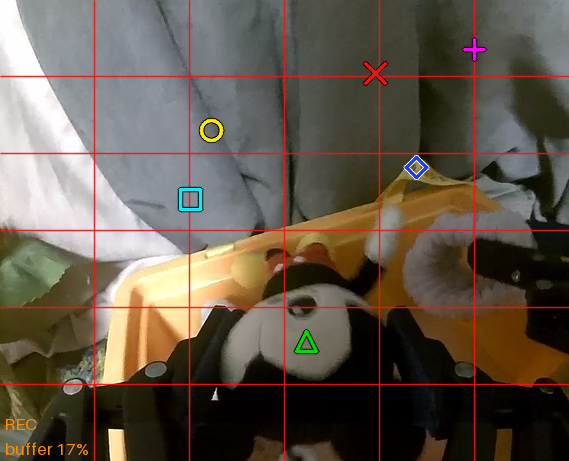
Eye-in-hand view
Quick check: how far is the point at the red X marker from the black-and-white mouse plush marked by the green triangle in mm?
200

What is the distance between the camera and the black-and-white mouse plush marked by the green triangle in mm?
88

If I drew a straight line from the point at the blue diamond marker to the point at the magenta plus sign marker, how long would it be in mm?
141

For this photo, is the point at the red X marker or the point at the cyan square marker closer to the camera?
point at the red X marker

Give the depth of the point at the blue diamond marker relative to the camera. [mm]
212

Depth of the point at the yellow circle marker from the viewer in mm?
224

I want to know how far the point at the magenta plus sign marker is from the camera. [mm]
203

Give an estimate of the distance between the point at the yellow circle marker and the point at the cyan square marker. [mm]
62

